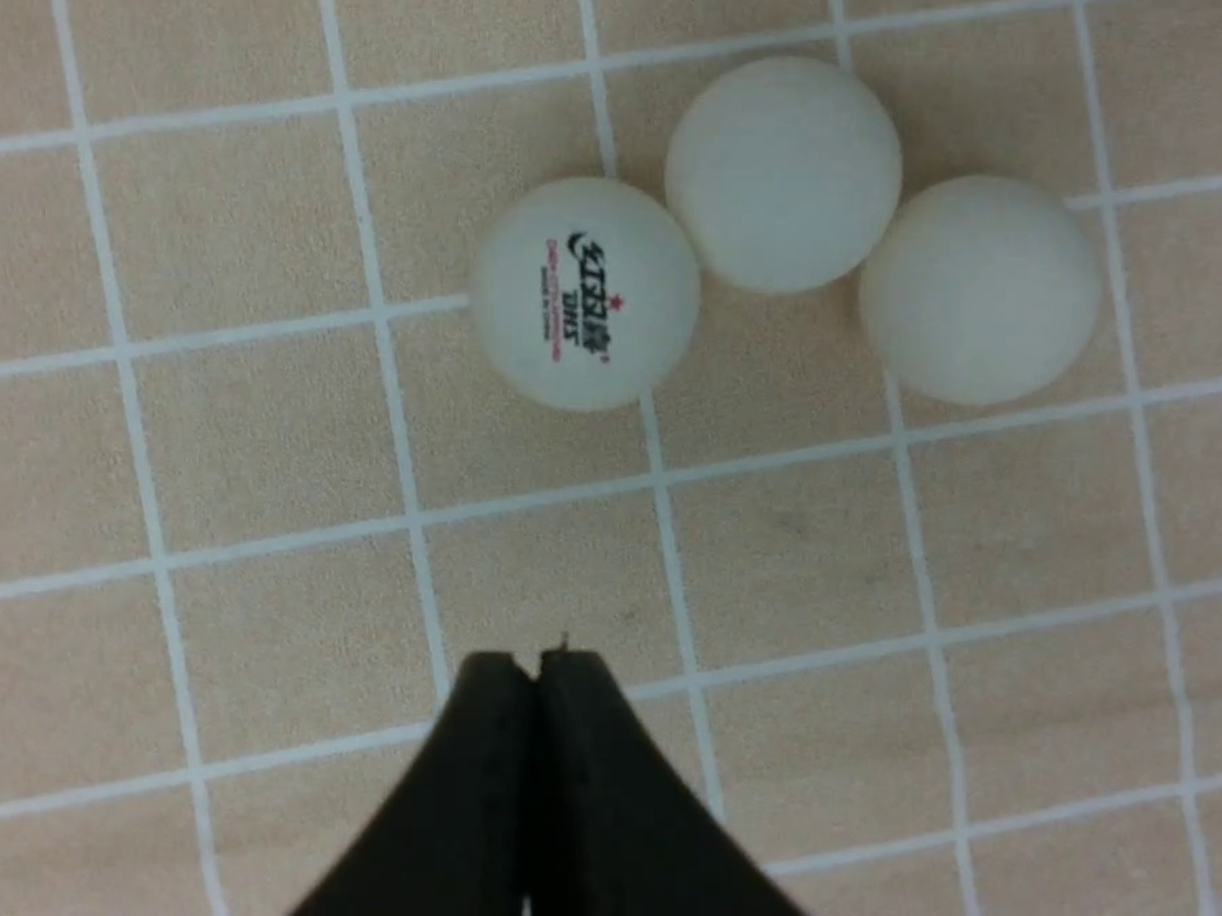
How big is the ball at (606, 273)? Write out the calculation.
Real span ≈ 3.7 cm
Edge pixels: (503, 377), (667, 213)
Apparent span = √((667 - 503)² + (377 - 213)²) = 232 px
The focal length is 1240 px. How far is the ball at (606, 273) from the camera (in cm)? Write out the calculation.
Depth = focal length · real span / apparent span = 1240 · 3.7 / 232 = 19.8 cm
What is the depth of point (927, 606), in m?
0.239
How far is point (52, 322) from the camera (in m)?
0.221
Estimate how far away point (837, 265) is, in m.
0.205
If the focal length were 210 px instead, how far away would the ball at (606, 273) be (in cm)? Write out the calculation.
Depth = focal length · real span / apparent span = 210 · 3.7 / 232 = 3.3 cm
